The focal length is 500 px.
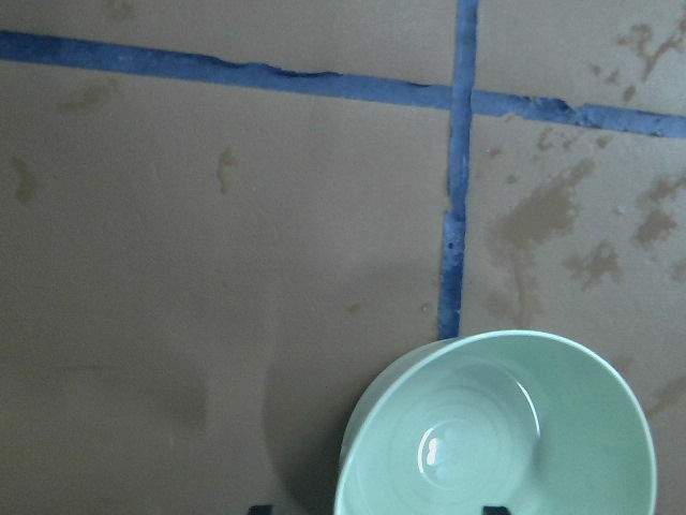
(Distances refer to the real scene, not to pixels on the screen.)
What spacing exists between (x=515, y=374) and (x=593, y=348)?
47 mm

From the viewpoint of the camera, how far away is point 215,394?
19.1 cm

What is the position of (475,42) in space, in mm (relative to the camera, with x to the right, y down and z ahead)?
(55, -91, 208)

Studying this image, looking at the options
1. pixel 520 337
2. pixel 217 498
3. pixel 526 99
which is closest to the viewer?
pixel 520 337

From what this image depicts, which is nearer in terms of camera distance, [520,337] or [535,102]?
[520,337]

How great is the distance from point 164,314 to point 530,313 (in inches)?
5.96

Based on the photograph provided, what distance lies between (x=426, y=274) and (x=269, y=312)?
0.066 m

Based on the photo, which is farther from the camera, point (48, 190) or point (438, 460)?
point (438, 460)

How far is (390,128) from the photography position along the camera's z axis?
0.202 metres

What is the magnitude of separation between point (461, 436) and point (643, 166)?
147 millimetres

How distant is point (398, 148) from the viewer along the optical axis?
0.666 ft

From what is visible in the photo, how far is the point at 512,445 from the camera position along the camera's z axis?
0.211 meters

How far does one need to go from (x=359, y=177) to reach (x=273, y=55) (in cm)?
5.7

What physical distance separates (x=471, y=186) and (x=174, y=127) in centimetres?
12.0

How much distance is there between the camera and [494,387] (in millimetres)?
208

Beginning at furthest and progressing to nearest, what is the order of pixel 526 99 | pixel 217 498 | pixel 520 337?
pixel 526 99
pixel 217 498
pixel 520 337

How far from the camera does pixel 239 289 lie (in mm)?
191

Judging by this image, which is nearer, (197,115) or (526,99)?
(197,115)

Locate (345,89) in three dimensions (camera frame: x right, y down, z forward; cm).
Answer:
(0.1, -6.8, 19.7)

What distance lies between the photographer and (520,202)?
0.705 feet

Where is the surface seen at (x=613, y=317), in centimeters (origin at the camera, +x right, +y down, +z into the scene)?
(12.3, 2.6, 22.6)

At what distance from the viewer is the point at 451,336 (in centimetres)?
21.0

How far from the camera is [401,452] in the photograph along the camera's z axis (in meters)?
0.201
